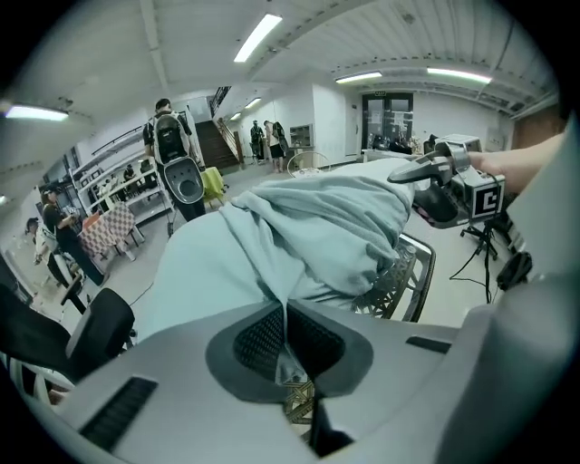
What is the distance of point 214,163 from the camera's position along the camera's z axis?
477.5 cm

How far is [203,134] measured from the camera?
5122mm

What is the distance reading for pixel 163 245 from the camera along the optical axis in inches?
62.34

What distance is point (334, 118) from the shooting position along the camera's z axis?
3.272 m

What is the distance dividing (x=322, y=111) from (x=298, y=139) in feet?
3.411

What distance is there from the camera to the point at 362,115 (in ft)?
12.552

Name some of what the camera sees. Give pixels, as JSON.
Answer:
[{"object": "pillowcase", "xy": [307, 227]}]

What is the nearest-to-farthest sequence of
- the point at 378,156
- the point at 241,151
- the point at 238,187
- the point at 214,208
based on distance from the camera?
1. the point at 378,156
2. the point at 214,208
3. the point at 238,187
4. the point at 241,151

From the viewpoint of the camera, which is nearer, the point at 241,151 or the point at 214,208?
the point at 214,208

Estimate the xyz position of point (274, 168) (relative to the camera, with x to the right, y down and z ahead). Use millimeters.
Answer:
(-382, -1998, 4004)

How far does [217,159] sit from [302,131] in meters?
3.603

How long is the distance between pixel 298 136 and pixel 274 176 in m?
1.501

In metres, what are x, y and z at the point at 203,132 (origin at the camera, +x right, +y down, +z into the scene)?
(-4.037, -4.857, 5.166)

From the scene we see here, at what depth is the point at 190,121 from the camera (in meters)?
3.760

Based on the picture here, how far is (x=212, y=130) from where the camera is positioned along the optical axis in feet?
17.922

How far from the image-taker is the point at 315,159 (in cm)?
363.8

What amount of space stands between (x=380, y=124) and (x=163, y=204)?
7078mm

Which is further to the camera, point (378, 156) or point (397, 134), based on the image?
point (397, 134)
